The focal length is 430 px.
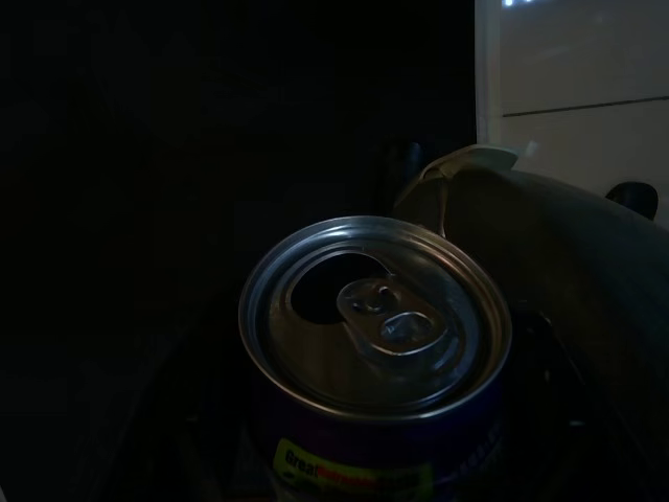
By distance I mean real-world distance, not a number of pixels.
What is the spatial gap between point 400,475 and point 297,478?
1.7 centimetres

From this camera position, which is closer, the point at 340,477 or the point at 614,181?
the point at 340,477

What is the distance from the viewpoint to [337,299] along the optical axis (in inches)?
3.33

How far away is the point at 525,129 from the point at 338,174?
0.251 meters

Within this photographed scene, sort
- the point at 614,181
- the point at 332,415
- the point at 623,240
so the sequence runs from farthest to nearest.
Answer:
the point at 614,181, the point at 623,240, the point at 332,415

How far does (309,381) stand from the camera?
0.230 ft

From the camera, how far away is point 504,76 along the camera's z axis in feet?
1.697

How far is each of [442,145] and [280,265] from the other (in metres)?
0.470

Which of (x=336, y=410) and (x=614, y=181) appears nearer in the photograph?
(x=336, y=410)

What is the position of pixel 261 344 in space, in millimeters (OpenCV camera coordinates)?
(-14, 17, 75)

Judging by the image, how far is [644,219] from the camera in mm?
138

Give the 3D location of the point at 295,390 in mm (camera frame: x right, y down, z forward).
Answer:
(-7, 23, 68)

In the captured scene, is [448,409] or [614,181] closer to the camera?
[448,409]

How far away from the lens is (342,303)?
0.082 metres

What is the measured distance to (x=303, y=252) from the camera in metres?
0.094

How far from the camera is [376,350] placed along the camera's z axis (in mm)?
73

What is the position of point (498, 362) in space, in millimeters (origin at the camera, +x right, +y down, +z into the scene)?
(28, 20, 73)

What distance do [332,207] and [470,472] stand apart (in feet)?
1.589

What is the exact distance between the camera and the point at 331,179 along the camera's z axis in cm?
53.9

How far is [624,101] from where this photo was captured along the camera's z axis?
0.519 meters

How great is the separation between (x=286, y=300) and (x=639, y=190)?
634mm

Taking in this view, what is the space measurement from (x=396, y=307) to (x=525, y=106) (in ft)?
1.740

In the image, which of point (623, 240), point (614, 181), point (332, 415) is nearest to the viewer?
point (332, 415)
